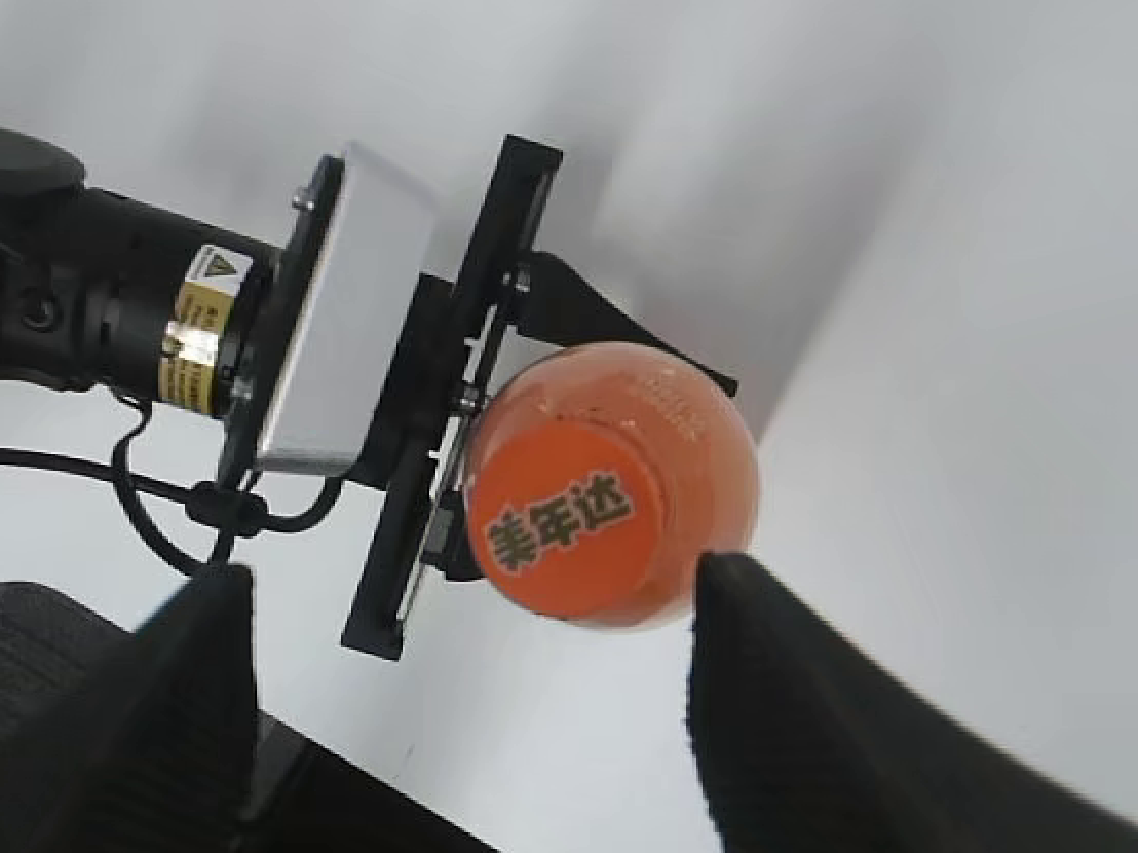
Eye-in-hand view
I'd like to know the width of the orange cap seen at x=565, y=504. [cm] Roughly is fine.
About 3 centimetres

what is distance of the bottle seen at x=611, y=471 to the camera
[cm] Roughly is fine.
About 15 centimetres

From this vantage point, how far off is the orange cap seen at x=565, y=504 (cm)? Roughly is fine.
About 15 centimetres

